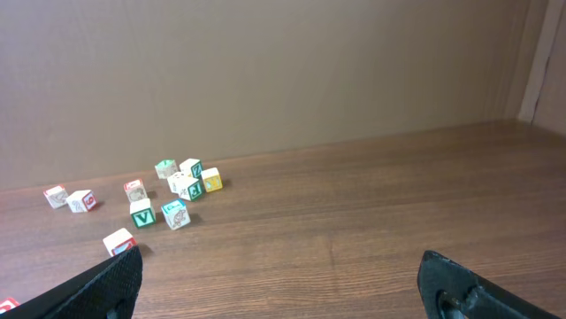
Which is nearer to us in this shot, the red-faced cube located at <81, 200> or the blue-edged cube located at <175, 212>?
I'd say the blue-edged cube.
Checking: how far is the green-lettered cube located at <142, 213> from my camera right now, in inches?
The camera is 17.1 in from the green-lettered cube located at <142, 213>.
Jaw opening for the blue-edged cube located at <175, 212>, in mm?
Roughly 31 mm.
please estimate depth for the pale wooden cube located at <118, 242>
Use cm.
36.5 cm or so.
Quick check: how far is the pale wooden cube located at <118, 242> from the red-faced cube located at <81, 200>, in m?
The distance is about 0.196 m.
